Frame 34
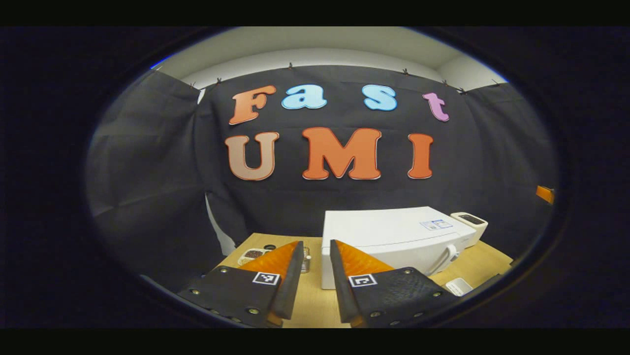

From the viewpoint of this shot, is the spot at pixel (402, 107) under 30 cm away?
No
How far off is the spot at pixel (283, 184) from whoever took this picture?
76.2 cm
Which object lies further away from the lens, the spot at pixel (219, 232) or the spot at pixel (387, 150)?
The spot at pixel (219, 232)
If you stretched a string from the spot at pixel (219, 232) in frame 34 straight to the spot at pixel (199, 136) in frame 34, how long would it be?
80.6 cm
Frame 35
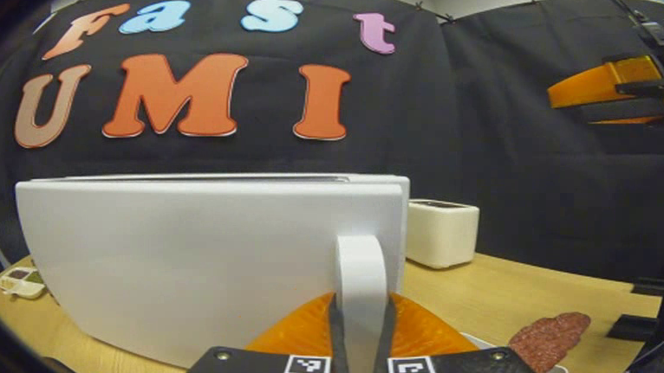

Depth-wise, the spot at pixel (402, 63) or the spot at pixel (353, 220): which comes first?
The spot at pixel (353, 220)
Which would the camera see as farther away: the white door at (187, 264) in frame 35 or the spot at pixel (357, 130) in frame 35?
The spot at pixel (357, 130) in frame 35
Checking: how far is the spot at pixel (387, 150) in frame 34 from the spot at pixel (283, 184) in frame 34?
54.0 cm
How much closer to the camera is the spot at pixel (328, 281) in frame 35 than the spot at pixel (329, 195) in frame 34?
59.8 cm
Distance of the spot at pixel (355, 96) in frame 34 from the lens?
71.2 cm
